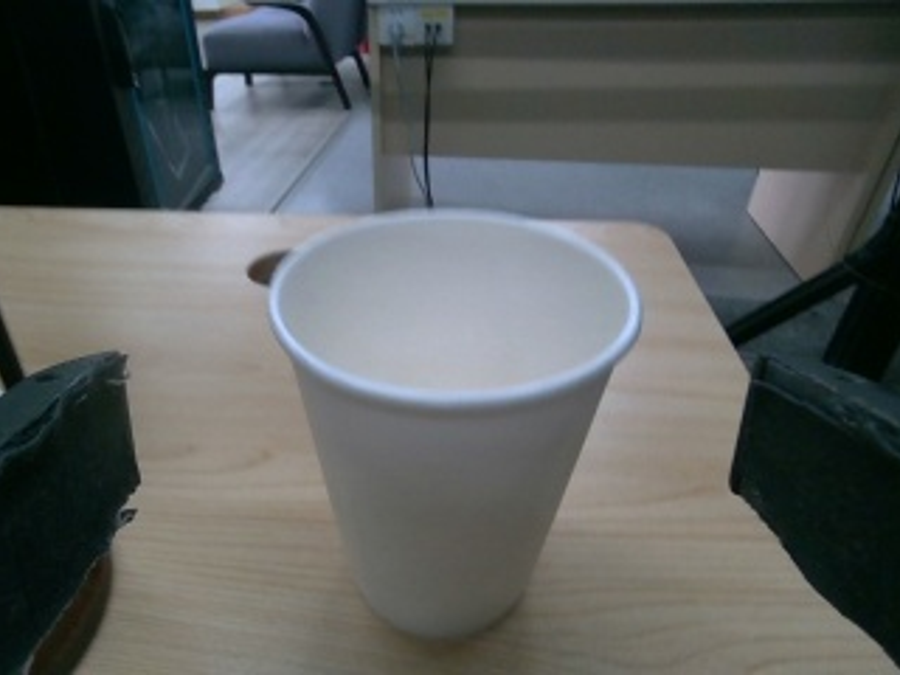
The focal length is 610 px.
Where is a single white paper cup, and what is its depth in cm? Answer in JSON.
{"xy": [457, 423], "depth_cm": 11.9}
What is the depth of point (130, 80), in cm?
149.6
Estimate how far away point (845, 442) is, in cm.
7.3
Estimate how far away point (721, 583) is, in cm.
20.0
